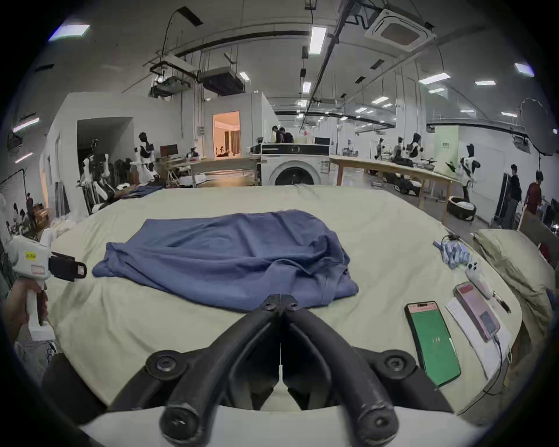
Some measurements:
Please verify whether the lens is less than 0.21 m from the point at (280, 215). Reply YES or NO.
NO
Please verify whether the lens is less than 2 m from the point at (379, 167). Reply YES or NO.
YES
Please verify whether the lens is less than 3 m from the point at (405, 139). Reply YES or NO.
NO
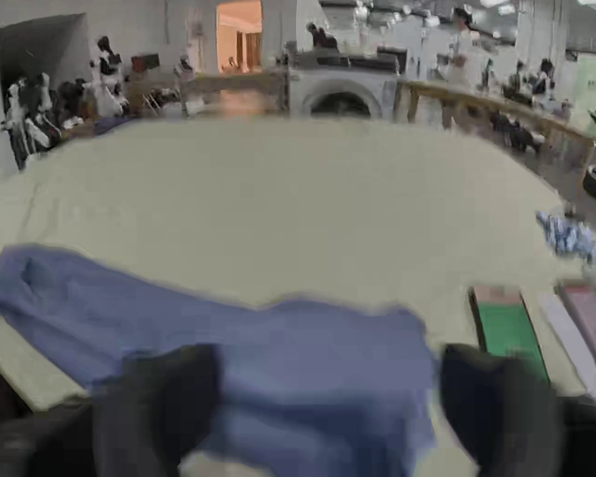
Please verify whether the lens is less than 3 m from the point at (175, 57). Reply YES or NO.
NO
Please verify whether the lens is less than 2.4 m from the point at (240, 12). Reply YES or NO.
NO
Please verify whether the lens is less than 0.2 m from the point at (545, 203). Reply YES or NO.
NO
